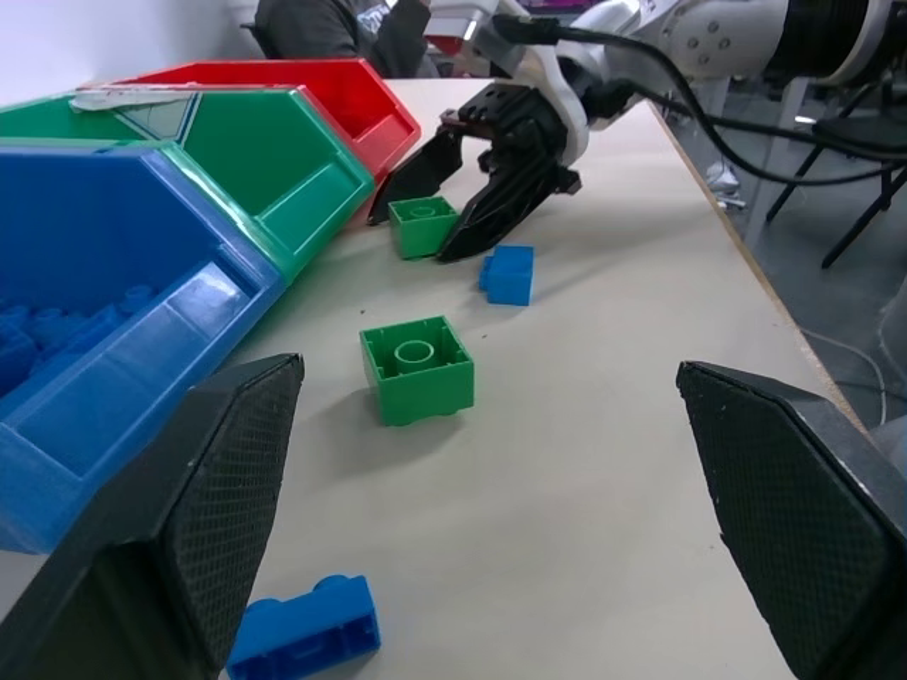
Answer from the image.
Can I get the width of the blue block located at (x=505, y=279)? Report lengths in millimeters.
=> I'd estimate 24mm.
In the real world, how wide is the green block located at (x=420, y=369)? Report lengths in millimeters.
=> About 34mm across.
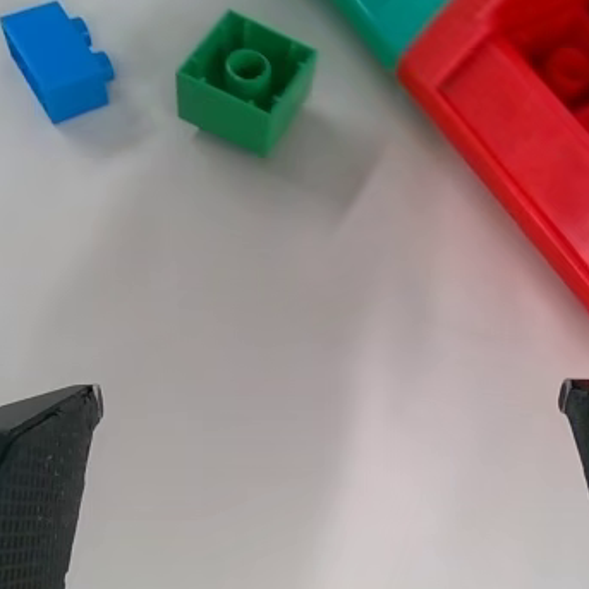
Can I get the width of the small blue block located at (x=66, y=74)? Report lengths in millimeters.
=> I'd estimate 23mm.
